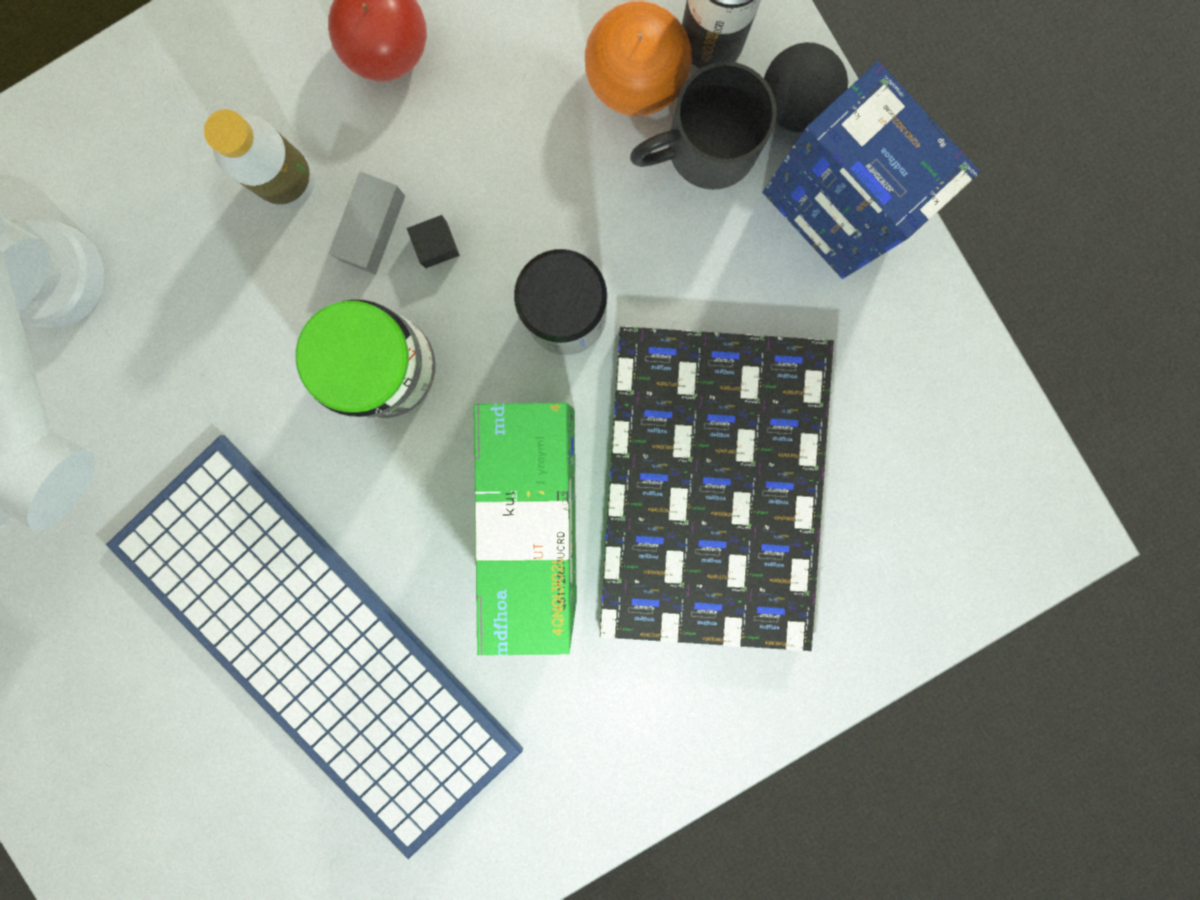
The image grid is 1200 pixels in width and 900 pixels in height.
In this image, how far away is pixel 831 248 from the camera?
0.77 m

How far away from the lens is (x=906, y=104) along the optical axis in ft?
2.06

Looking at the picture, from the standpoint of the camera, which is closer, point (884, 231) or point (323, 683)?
point (884, 231)

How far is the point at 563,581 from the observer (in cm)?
61.8

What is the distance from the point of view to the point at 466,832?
0.81 metres

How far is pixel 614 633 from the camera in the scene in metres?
0.78

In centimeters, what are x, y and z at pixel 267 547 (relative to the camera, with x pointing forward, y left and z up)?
(79.2, 27.0, -7.9)

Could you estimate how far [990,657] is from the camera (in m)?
1.47

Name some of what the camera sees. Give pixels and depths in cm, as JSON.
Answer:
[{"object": "block", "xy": [433, 241], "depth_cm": 77.6}, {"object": "box", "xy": [867, 173], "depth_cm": 62.9}]

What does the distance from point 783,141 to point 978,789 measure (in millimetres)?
1102

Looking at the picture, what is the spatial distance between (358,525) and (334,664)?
0.374 ft

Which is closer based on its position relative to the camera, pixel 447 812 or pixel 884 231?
pixel 884 231

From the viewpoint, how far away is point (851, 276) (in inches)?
31.64

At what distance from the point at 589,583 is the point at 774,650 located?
0.16 meters

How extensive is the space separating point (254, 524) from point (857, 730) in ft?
3.35

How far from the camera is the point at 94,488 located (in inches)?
31.80

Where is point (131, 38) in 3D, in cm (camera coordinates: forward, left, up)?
(80.0, 38.4, 33.7)

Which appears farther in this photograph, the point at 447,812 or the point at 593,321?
the point at 447,812
